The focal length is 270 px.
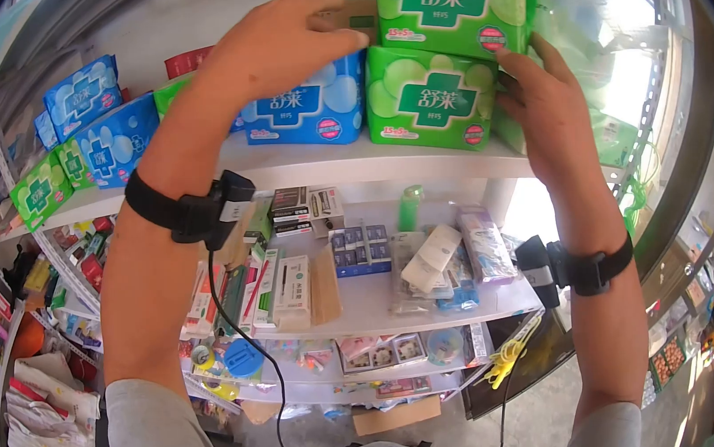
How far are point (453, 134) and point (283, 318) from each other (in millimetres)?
466

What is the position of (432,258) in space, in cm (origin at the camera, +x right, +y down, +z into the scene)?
(16.0, 7.3, 56.5)

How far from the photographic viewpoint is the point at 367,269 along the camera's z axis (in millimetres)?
608

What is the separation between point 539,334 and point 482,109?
2.516 ft

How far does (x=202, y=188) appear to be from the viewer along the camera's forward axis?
6.95 inches

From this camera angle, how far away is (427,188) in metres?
0.83

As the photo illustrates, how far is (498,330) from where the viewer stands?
1.12m

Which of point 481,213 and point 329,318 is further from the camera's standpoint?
point 481,213

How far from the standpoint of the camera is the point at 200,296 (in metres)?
0.52

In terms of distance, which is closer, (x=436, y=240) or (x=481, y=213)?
(x=436, y=240)

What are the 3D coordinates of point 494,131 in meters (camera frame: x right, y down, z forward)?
(0.176, -0.119, 0.305)

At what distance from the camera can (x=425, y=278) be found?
517 mm

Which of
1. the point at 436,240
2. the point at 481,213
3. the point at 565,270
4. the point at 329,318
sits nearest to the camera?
the point at 565,270

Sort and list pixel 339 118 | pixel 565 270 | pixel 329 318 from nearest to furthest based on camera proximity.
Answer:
1. pixel 565 270
2. pixel 339 118
3. pixel 329 318

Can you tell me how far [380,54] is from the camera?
225 millimetres

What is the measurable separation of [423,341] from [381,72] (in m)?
0.82

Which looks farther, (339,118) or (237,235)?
(237,235)

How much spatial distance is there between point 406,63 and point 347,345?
31.25 inches

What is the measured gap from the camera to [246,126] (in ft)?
0.97

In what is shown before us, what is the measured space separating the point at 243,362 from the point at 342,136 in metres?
0.86

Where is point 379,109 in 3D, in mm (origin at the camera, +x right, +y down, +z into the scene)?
(23, -115, 260)

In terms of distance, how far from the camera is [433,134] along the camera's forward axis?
0.880ft

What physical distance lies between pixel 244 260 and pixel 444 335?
2.083 feet
